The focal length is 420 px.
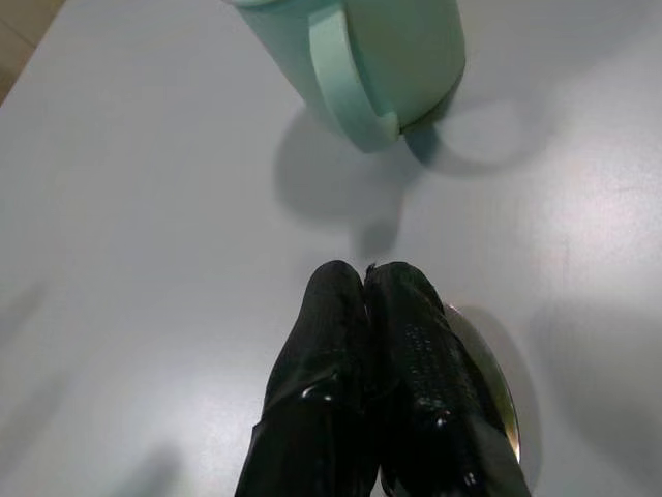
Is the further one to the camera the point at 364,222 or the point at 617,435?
the point at 364,222

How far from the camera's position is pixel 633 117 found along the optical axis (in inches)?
5.58

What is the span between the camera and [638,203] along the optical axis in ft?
0.43

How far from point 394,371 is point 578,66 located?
0.15 metres

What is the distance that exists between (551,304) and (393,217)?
0.06 m

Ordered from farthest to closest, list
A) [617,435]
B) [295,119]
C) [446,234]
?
[295,119] → [446,234] → [617,435]

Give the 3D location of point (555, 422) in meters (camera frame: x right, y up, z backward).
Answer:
(0.064, -0.050, -0.118)

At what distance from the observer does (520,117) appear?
0.16 meters

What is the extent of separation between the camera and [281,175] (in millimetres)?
203

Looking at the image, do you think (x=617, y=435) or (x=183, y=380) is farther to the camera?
(x=183, y=380)

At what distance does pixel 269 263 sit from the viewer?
185mm

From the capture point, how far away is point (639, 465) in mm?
106

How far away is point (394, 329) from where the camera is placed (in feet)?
0.23

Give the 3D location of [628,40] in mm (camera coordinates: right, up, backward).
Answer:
(108, 74, -150)

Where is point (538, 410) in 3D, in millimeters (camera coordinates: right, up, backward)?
(61, -48, -121)

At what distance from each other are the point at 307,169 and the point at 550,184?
4.01 inches

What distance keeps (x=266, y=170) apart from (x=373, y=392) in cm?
16.1

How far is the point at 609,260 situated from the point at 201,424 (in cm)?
16.0

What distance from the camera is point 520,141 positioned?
15.8 centimetres

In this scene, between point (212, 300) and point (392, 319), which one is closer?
point (392, 319)

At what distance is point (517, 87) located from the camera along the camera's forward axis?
0.17 m

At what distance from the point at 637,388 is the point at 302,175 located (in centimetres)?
14.6

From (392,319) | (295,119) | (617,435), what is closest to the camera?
(392,319)
